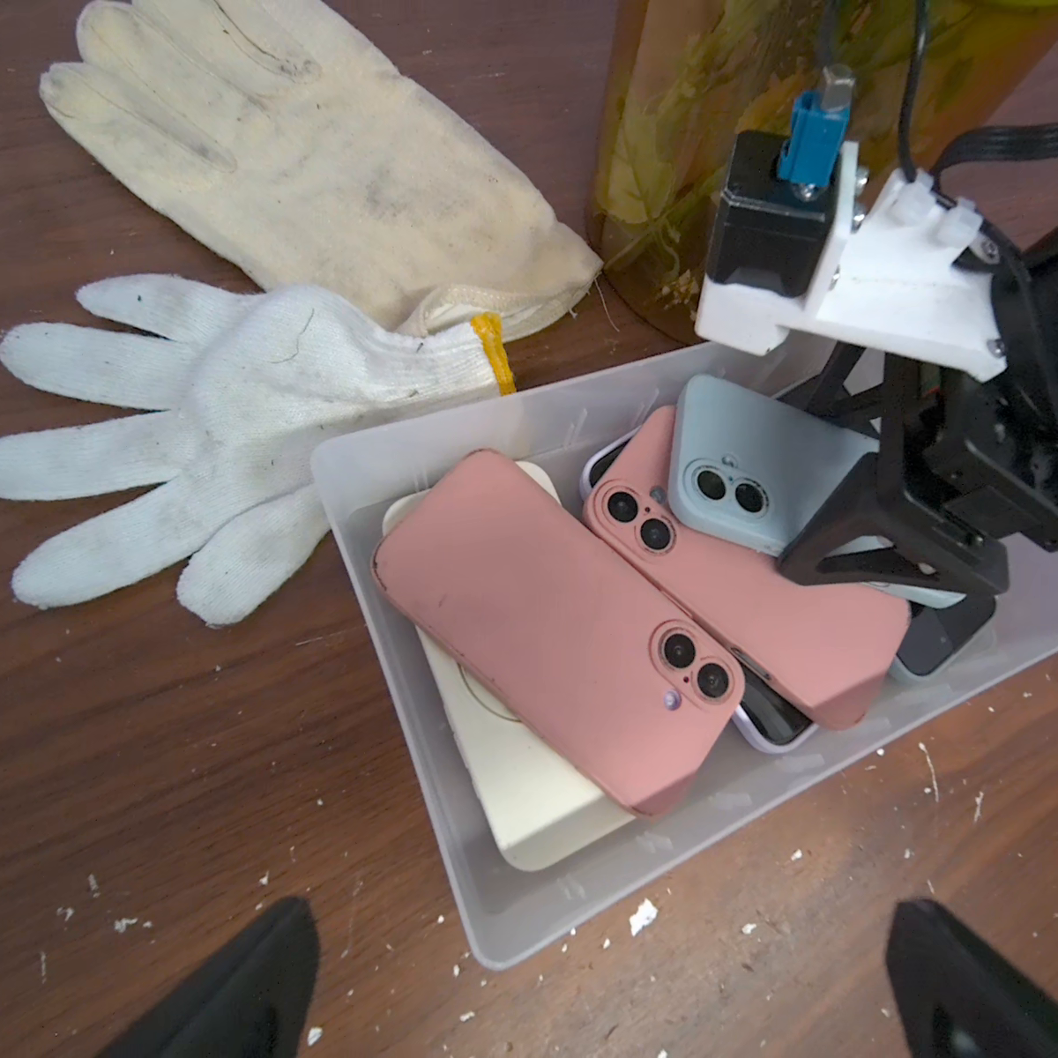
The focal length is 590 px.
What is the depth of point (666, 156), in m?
0.265
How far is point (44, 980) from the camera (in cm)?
19.8
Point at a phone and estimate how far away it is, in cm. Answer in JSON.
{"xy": [603, 666], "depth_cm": 23.7}
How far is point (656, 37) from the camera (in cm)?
23.4
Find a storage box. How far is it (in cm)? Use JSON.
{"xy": [550, 424], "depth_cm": 26.5}
